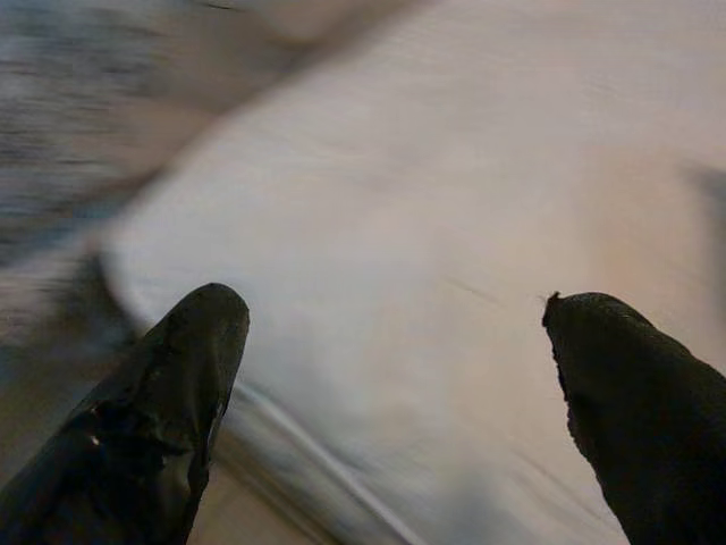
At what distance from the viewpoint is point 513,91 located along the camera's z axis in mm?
424

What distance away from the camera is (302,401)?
1.004ft

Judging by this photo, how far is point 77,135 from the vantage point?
342mm

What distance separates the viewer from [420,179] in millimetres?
357

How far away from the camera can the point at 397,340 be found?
291 millimetres

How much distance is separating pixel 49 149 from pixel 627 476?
0.390 metres

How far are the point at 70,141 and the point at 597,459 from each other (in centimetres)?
38.8

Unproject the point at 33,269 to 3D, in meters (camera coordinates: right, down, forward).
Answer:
(-0.249, 0.002, 0.342)

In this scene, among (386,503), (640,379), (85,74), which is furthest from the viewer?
(85,74)

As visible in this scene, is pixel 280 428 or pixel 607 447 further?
pixel 280 428

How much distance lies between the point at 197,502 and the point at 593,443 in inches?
2.68

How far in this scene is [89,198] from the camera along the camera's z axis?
354mm

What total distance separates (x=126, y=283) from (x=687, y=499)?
1.215 feet

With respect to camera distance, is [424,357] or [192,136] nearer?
[424,357]

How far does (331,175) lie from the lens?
365 millimetres

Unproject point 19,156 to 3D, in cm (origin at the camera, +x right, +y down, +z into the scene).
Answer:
(-23.9, -7.7, 31.5)

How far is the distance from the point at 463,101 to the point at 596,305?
36.8 cm

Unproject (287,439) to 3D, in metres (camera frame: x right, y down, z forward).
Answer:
(-0.049, 0.113, 0.296)

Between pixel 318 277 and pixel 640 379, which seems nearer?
pixel 640 379

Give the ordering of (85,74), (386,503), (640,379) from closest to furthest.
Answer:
(640,379) → (386,503) → (85,74)

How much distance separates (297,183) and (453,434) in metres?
0.218

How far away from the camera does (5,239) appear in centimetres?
32.3

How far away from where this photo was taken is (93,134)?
1.151 ft
